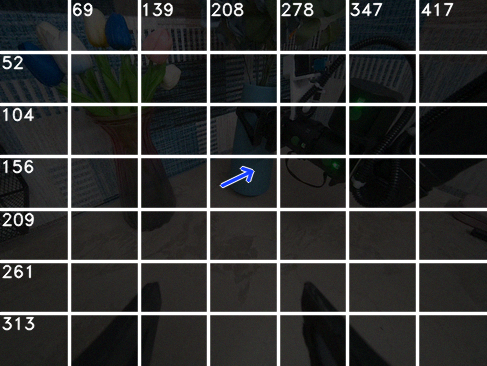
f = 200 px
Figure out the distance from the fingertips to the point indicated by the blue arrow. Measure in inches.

about 14.0 inches

